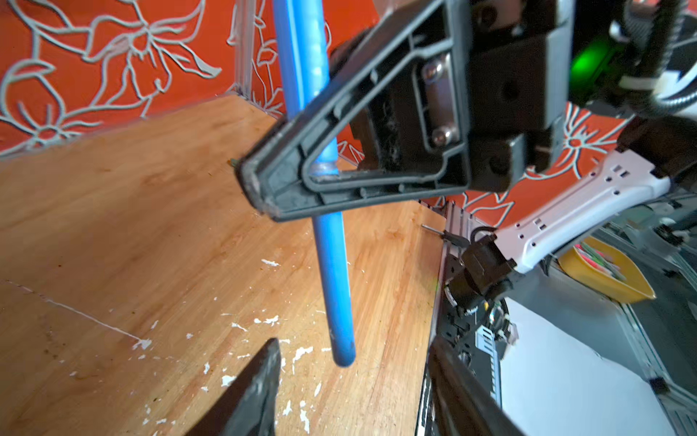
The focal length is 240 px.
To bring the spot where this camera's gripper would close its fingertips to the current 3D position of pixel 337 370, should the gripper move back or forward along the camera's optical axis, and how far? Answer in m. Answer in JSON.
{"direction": "forward", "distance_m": 0.246}

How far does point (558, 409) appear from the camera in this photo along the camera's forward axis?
0.413 metres

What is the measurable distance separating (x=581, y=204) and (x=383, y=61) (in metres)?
0.395

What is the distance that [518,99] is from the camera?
0.082 m

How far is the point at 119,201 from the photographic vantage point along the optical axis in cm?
39.4

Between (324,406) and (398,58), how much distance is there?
1.196 feet

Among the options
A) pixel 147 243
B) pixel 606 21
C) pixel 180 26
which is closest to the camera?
pixel 606 21

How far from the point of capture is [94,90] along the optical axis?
461 mm

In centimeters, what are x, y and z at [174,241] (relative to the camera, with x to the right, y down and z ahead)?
(-28.1, 4.6, 38.1)

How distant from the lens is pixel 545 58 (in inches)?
2.92

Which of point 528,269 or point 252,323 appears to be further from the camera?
point 528,269

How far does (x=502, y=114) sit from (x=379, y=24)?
52mm

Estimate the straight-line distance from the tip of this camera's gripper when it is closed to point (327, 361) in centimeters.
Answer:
29.2

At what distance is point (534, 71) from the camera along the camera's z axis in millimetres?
77

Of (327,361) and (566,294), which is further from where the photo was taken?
(566,294)

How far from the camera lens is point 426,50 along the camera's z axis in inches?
3.03

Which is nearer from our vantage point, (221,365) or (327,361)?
(221,365)

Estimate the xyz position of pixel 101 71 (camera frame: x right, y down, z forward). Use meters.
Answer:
(-0.475, -0.241, 0.458)

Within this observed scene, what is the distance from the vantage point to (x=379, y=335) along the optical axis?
1.286ft

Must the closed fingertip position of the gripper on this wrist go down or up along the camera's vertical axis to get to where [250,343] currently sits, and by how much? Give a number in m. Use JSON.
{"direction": "down", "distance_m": 0.115}

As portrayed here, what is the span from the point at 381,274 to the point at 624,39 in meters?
0.408

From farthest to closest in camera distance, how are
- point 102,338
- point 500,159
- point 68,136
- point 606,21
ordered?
point 68,136, point 102,338, point 606,21, point 500,159

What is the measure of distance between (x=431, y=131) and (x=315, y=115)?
0.156ft

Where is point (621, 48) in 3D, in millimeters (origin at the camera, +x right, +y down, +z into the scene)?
(149, -84, 136)

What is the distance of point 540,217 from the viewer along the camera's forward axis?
1.202ft

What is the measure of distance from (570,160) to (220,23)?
921 millimetres

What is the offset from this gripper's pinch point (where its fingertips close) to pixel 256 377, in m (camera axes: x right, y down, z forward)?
(-0.028, -0.004, -0.021)
